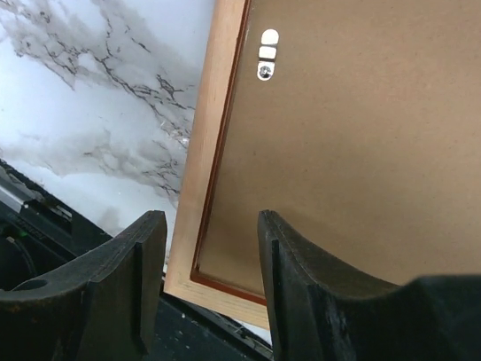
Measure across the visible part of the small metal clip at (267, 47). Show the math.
Actual size: about 2.4 cm
Endpoints: (263, 80), (270, 29)
Apparent size = sqrt((270 - 263)^2 + (80 - 29)^2) = 51 px
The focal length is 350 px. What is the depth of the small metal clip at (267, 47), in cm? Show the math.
Depth = focal length * actual size / apparent size = 350 * 2.4 / 51 = 16.5 cm
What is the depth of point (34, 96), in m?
0.219
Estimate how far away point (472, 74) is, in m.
0.147
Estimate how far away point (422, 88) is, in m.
0.153
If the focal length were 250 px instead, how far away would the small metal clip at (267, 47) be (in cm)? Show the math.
Depth = focal length * actual size / apparent size = 250 * 2.4 / 51 = 11.8 cm
